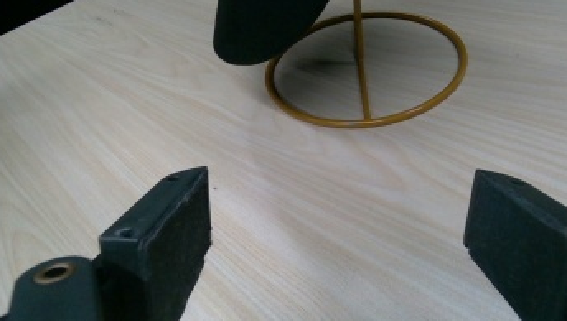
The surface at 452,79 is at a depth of 0.25 m.
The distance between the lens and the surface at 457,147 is 0.21 m.
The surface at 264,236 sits 0.20 m from the camera.
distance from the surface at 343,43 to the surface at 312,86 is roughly 0.06 m
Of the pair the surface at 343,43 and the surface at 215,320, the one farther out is the surface at 343,43.
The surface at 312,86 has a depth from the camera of 0.28 m.
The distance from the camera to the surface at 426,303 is 0.16 m.
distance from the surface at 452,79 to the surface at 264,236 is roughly 0.17 m
